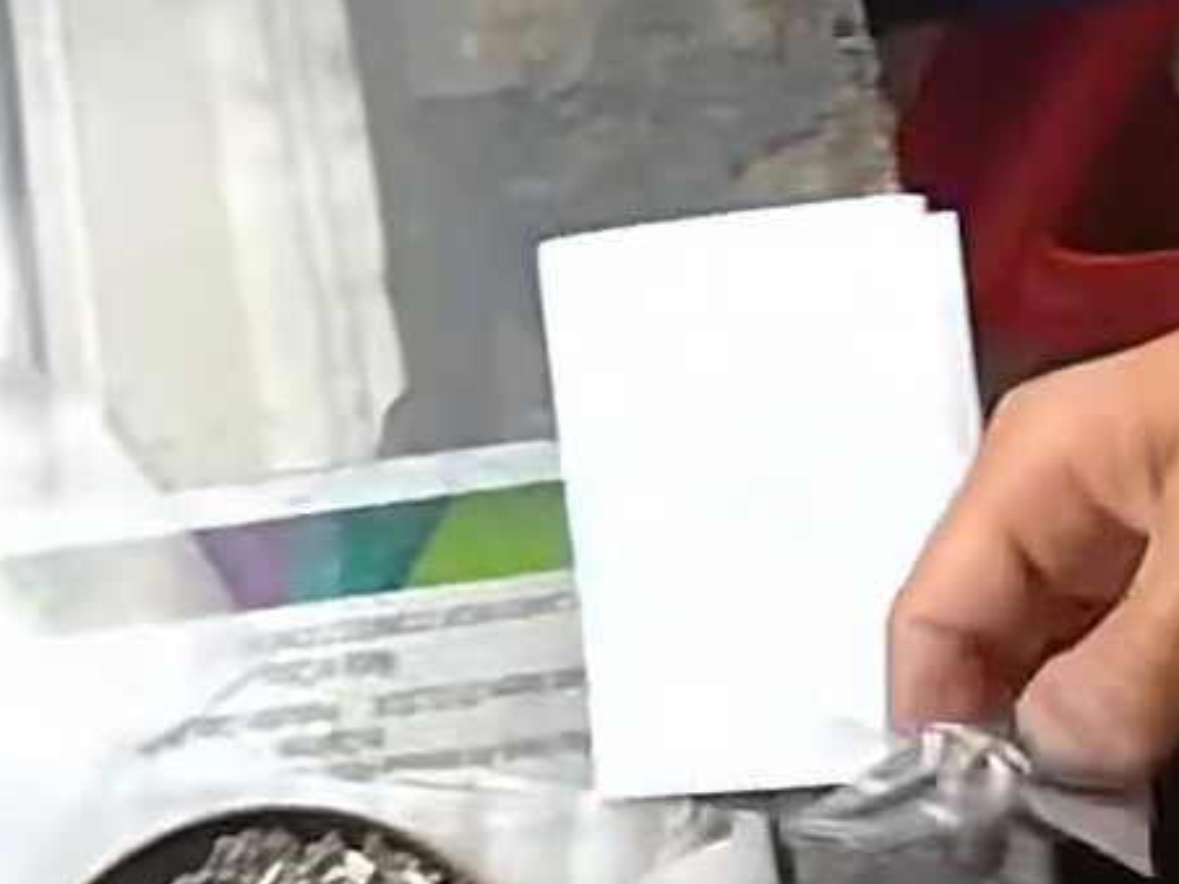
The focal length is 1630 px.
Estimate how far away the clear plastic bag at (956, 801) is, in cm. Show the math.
Edge pixels: (802, 813), (1152, 843)
Physical size ≈ 5.5 cm
Size in pixels = √((1152 − 802)² + (843 − 813)²) = 351 px
Distance = focal length × physical size ÷ size in pixels = 1630 × 5.5 ÷ 351 = 25.5 cm
